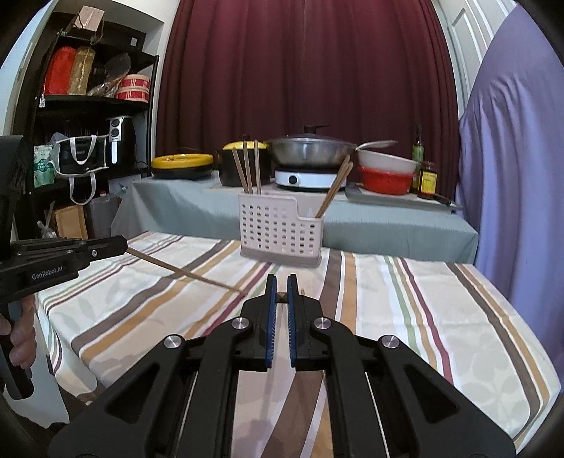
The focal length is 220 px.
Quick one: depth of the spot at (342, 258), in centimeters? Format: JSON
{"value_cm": 50.0}
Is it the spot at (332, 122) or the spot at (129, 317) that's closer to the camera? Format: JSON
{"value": "spot at (129, 317)"}
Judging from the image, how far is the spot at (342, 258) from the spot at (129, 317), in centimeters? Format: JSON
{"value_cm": 45.7}
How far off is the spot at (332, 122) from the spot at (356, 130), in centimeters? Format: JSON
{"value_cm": 13.1}
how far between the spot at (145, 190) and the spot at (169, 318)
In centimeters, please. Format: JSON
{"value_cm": 72.4}
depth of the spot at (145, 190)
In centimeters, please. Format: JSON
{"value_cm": 78.9}
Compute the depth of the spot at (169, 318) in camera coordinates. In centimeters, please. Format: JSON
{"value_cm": 27.4}
